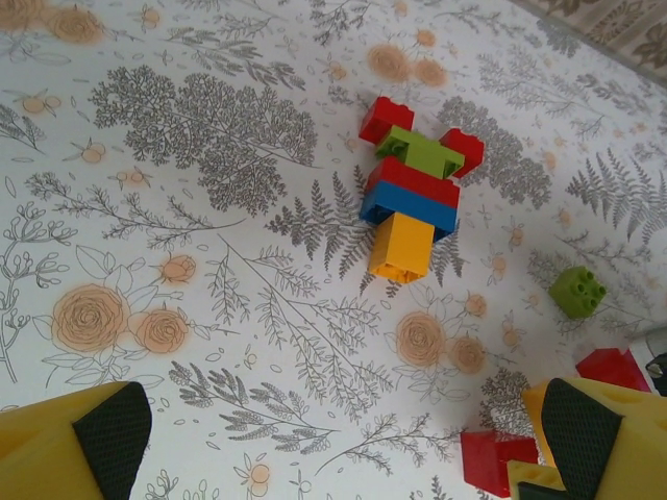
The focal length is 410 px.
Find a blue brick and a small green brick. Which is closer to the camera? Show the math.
Blue brick: at (388, 198), depth ≈ 28.2 cm
Small green brick: at (577, 292), depth ≈ 32.5 cm
Depths: 28.2 < 32.5
Closer: blue brick
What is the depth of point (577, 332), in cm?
34.4
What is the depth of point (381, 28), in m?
0.37
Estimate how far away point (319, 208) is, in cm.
30.0
